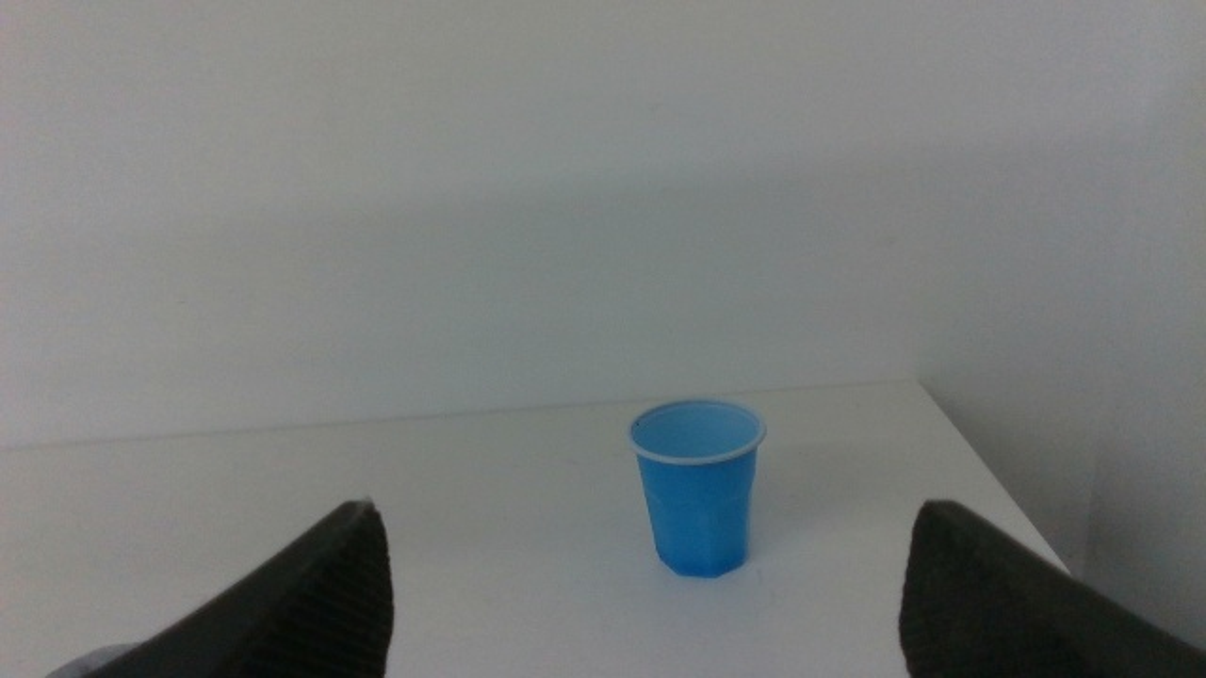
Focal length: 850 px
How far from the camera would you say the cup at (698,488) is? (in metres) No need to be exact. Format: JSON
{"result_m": 0.41}
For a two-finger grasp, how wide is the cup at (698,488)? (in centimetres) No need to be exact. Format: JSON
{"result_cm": 5}
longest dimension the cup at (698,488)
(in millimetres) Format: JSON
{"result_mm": 92}
